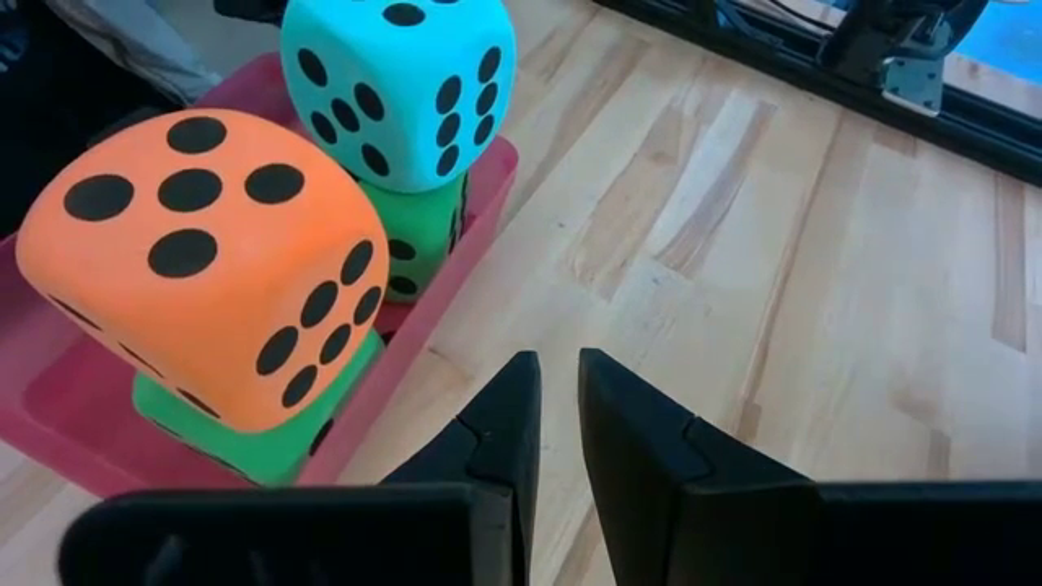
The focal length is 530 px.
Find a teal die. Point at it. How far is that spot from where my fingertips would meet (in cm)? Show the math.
Where the fingertips would meet: at (569, 381), depth ~ 10.9 cm
Teal die: at (399, 82), depth ~ 20.6 cm
Ahead = object depth - fingertip depth = 20.6 - 10.9 = 9.7 cm
Right of the fingertips ~ -5.6 cm
Down from the fingertips ~ -10.0 cm
Straight-line distance = sqrt(ahead**2 + right**2 + down**2) = sqrt(9.7**2 + (-5.6)**2 + (-10.0)**2) = 15.0 cm
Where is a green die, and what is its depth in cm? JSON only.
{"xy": [415, 236], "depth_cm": 26.9}
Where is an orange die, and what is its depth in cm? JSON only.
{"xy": [204, 269], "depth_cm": 14.0}
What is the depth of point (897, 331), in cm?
35.9
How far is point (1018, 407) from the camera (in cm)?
33.7
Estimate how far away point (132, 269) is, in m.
0.137
